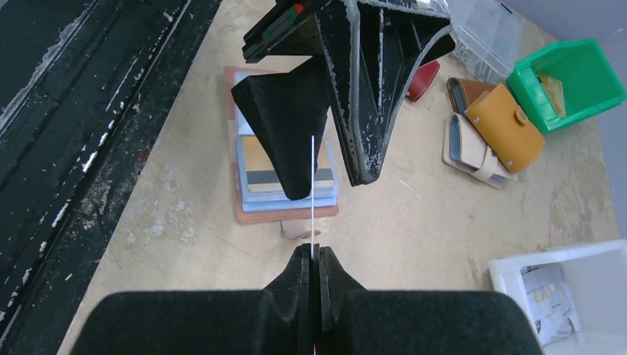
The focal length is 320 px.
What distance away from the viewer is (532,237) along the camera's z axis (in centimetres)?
44.3

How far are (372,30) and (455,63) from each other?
1.349 ft

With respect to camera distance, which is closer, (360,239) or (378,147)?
(378,147)

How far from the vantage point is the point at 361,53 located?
0.151m

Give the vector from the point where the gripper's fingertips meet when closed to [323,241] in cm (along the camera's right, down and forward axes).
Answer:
(0.7, 2.3, 17.0)

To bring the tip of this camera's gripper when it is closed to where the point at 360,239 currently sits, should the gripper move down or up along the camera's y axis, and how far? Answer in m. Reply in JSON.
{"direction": "down", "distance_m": 0.025}

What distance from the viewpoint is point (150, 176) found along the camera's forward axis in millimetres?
272

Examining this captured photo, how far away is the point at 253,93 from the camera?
0.183 meters

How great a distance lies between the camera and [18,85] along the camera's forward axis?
247mm

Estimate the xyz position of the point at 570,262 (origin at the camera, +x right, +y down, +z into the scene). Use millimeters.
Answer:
(337, 109, 425)

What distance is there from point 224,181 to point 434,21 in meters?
0.212

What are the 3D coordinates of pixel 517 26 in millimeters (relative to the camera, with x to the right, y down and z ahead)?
(327, -253, 521)

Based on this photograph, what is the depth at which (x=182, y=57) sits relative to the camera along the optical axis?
0.318 meters

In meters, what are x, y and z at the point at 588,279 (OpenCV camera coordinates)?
(0.348, 0.126, 0.408)

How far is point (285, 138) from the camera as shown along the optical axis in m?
0.188

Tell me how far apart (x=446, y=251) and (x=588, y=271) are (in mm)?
204

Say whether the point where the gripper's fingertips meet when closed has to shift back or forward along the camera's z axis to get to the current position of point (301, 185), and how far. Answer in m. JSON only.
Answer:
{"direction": "forward", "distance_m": 0.043}

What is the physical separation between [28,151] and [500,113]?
490mm

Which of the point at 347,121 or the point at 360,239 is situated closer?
the point at 347,121

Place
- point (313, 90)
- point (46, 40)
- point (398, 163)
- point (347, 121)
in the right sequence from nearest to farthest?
point (347, 121) → point (313, 90) → point (46, 40) → point (398, 163)

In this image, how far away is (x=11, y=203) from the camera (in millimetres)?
226

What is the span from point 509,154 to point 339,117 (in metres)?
0.358

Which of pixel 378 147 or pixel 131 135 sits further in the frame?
pixel 131 135

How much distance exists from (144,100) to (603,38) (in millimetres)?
898

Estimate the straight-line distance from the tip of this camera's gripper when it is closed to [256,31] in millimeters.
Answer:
123

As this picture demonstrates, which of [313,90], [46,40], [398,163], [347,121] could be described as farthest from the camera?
[398,163]

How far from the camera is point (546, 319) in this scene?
0.388m
